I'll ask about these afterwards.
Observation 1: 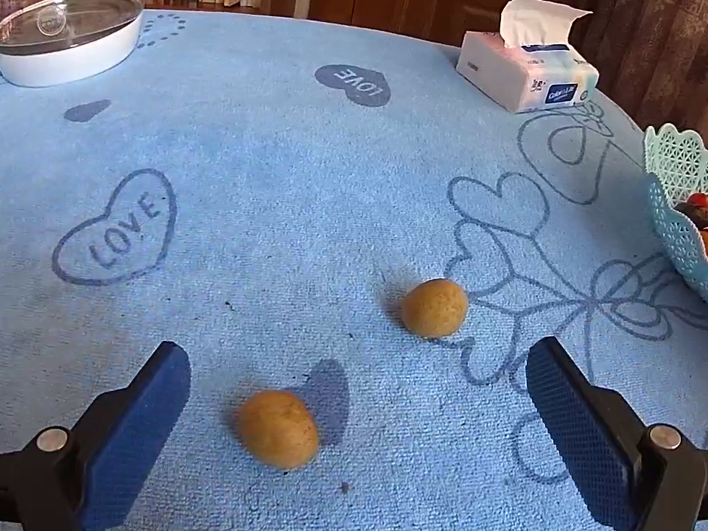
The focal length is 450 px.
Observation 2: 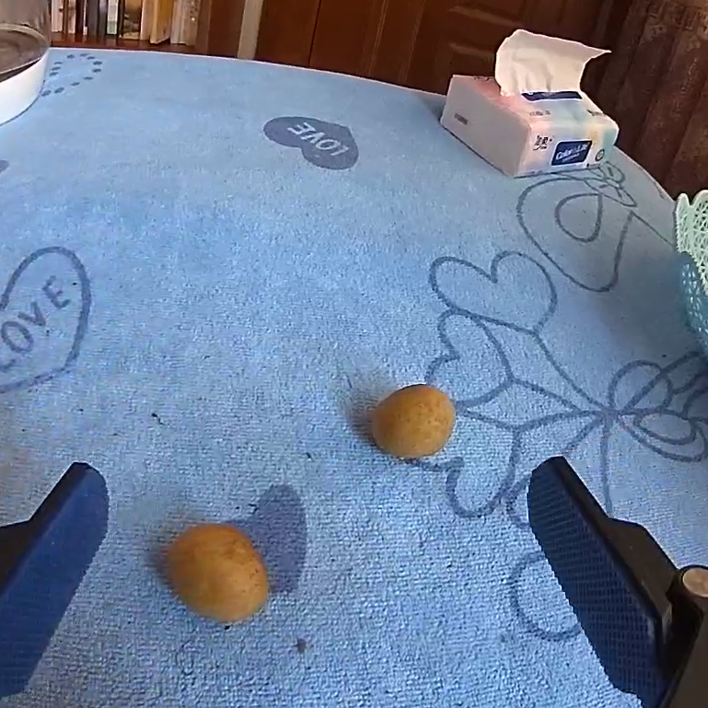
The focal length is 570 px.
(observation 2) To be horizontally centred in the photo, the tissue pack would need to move left.
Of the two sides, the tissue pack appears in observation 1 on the right.
